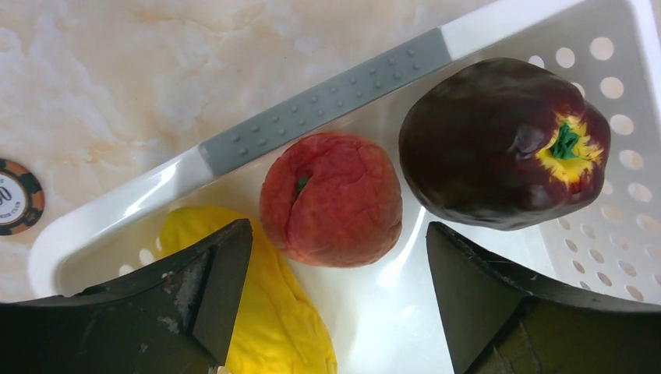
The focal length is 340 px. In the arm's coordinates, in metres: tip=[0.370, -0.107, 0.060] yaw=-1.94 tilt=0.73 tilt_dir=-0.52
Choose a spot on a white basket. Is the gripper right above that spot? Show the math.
White basket: pixel (591, 38)
Going straight down, the gripper lands at: (336, 230)
Offset right in the image ≈ 0.089 m
Offset up in the image ≈ 0.076 m
Image right, in the arm's axes = (cos(yaw), sin(yaw)) = (cos(-1.94), sin(-1.94)) = (-0.361, -0.933)
Image up, in the arm's axes = (-sin(yaw), cos(yaw)) = (0.933, -0.361)
Move = offset right × image right + offset up × image up = 0.089 × (-0.361, -0.933) + 0.076 × (0.933, -0.361) = (0.039, -0.110) m
Goal = tip + move = (0.370, -0.107) + (0.039, -0.110) = (0.409, -0.217) m
Length of the move = √(0.039² + (-0.110)²) = 0.117 m
Lined up (within 0.02 m)? 0.117 ≥ 0.02, so no
